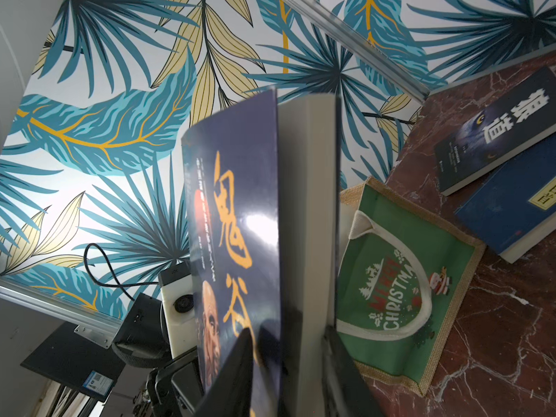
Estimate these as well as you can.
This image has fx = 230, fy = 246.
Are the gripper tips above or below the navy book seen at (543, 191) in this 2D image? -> The gripper tips appear below the navy book seen at (543, 191) in the 2D image.
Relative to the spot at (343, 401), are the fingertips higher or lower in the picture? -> In the picture, the fingertips appear higher than the spot at (343, 401).
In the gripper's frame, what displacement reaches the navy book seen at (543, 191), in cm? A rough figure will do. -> Move the gripper 36 cm to the right, 4 cm down and 25 cm forward.
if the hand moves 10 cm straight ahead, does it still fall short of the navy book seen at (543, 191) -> yes
